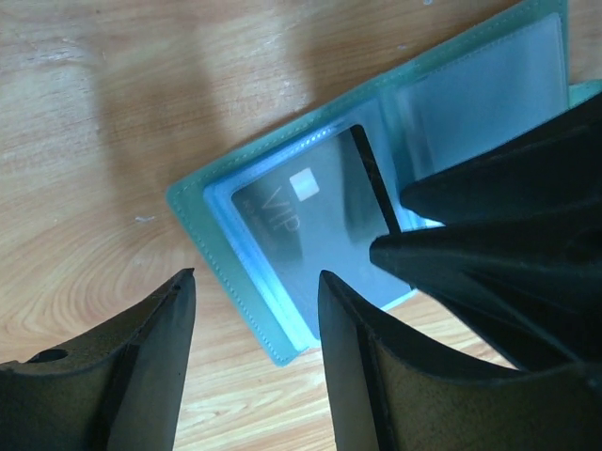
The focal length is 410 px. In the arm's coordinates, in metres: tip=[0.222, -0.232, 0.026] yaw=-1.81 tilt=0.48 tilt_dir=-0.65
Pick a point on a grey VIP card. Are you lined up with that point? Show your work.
Grey VIP card: pixel (308, 207)
Going straight down, the gripper lands at: (246, 252)
Error right in the picture ≈ 0.024 m
Error up in the picture ≈ 0.019 m
Picture right, in the arm's axes = (cos(yaw), sin(yaw)) = (cos(-1.81), sin(-1.81)) = (-0.237, -0.972)
Picture up, in the arm's axes = (-sin(yaw), cos(yaw)) = (0.972, -0.237)
Move = error right × picture right + error up × picture up = 0.024 × (-0.237, -0.972) + 0.019 × (0.972, -0.237) = (0.013, -0.028) m
Goal = tip + move = (0.222, -0.232) + (0.013, -0.028) = (0.235, -0.260) m
Distance to move = √(0.013² + (-0.028)²) = 0.031 m
Lined up (within 0.02 m)? 0.031 ≥ 0.02, so no
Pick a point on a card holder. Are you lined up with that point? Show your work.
Card holder: pixel (283, 210)
Going straight down, the gripper lands at: (246, 252)
Error right in the picture ≈ 0.014 m
Error up in the picture ≈ 0.018 m
Picture right, in the arm's axes = (cos(yaw), sin(yaw)) = (cos(-1.81), sin(-1.81)) = (-0.237, -0.972)
Picture up, in the arm's axes = (-sin(yaw), cos(yaw)) = (0.972, -0.237)
Move = error right × picture right + error up × picture up = 0.014 × (-0.237, -0.972) + 0.018 × (0.972, -0.237) = (0.014, -0.018) m
Goal = tip + move = (0.222, -0.232) + (0.014, -0.018) = (0.236, -0.250) m
Distance to move = √(0.014² + (-0.018)²) = 0.023 m
Lined up (within 0.02 m)? 0.023 ≥ 0.02, so no
